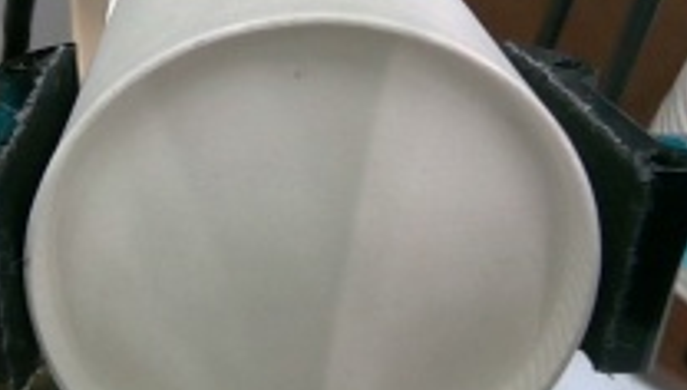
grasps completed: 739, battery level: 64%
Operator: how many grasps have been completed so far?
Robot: 739 grasps
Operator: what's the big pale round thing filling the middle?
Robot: it looks like a paper cup seen from its bottom end.
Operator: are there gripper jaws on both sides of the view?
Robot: yes, on both sides
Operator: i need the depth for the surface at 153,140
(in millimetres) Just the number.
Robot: 66
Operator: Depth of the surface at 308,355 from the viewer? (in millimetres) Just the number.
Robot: 81
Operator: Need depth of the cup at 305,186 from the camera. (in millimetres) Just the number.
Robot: 71
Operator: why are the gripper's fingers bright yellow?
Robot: they aren't yellow, they're dark, nearly black.
